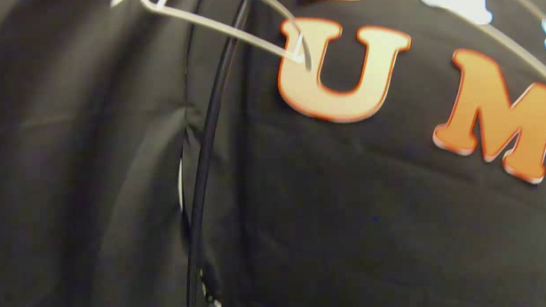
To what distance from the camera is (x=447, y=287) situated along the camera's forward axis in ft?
1.737

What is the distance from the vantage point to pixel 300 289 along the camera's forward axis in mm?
691

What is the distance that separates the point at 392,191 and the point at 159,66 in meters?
0.660

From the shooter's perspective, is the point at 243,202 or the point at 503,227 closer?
the point at 503,227

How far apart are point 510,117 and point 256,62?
59.5 centimetres

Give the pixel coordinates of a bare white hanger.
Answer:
(217, 7)

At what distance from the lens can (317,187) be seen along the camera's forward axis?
25.32 inches

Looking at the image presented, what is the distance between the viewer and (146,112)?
0.655 meters

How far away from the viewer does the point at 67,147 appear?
48.9 centimetres

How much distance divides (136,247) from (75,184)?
239mm

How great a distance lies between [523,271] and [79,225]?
1.069 m

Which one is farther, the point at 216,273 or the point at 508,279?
the point at 216,273

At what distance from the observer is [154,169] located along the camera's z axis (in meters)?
0.670

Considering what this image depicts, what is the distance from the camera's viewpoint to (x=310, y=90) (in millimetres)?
616

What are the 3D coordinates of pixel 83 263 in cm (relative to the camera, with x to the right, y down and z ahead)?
(-43.8, 24.6, 49.3)

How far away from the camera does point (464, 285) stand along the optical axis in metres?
0.512

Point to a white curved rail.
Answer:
[457,11]

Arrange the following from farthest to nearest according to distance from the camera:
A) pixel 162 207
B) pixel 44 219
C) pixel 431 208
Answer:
pixel 162 207 > pixel 431 208 > pixel 44 219

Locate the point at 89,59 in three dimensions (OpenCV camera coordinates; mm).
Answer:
(-396, -264, 503)
